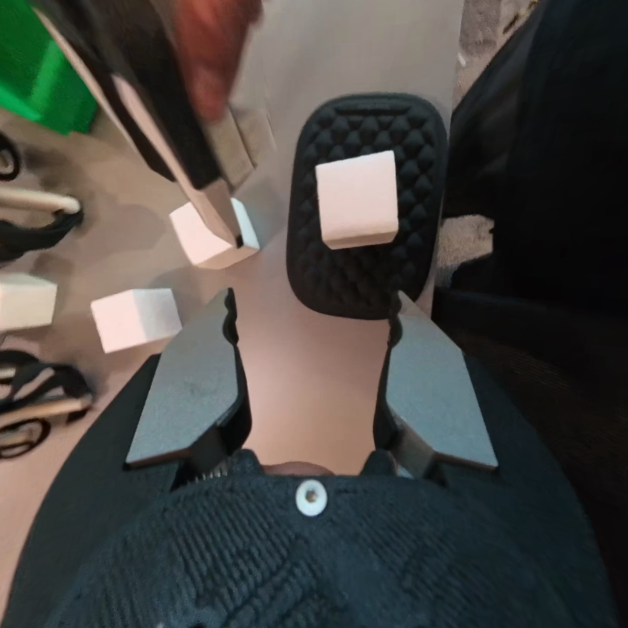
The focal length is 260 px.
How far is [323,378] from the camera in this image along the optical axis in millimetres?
262

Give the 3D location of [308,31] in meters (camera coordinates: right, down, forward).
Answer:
(-0.004, -0.247, 0.230)

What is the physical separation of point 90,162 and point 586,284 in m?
0.44

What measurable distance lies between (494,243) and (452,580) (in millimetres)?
258

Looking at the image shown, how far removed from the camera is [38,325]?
0.33 meters

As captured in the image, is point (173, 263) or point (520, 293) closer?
point (520, 293)

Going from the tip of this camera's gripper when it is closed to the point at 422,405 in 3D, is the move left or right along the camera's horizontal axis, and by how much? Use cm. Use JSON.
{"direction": "right", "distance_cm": 3.0}

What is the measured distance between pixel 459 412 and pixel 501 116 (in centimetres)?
26.9

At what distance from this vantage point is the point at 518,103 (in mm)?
184

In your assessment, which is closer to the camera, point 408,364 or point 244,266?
point 408,364

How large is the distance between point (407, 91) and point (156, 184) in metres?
0.25

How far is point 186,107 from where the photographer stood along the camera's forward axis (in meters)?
0.10

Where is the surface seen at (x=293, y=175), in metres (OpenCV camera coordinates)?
(-0.018, -0.123, 0.234)

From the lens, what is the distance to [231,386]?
7.7 centimetres

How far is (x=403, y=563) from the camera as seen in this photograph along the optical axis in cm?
4.2

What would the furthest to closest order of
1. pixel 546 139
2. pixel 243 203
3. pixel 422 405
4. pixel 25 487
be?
pixel 25 487, pixel 243 203, pixel 546 139, pixel 422 405

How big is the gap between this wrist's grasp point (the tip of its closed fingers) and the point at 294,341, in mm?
121

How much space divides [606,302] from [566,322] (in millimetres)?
18

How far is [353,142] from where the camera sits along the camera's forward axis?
21.6 centimetres

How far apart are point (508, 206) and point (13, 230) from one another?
1.391 ft

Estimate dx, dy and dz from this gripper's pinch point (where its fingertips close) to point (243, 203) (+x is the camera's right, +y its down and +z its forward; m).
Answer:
(-0.069, -0.094, 0.107)

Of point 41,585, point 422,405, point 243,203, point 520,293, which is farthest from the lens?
point 243,203

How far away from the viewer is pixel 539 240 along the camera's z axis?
0.16 meters

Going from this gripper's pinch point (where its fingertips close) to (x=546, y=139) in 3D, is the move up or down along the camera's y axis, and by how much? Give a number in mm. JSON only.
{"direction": "up", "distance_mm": 86}

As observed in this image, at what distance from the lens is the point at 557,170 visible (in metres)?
0.15

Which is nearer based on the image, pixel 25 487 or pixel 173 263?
pixel 173 263

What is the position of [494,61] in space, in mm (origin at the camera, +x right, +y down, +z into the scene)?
(162, -227, 237)
